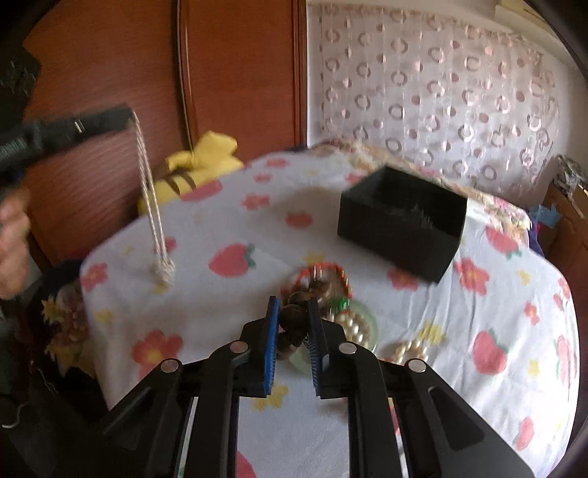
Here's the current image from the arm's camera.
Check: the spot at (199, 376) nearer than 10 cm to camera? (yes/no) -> yes
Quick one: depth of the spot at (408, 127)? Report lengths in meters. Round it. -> I'd estimate 1.57 m.
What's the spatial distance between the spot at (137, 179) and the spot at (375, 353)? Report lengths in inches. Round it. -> Roughly 34 in.
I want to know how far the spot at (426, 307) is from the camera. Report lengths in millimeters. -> 177 mm or so.
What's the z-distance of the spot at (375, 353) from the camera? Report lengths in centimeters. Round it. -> Around 15 cm.
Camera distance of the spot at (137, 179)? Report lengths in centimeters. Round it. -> Approximately 65 cm.
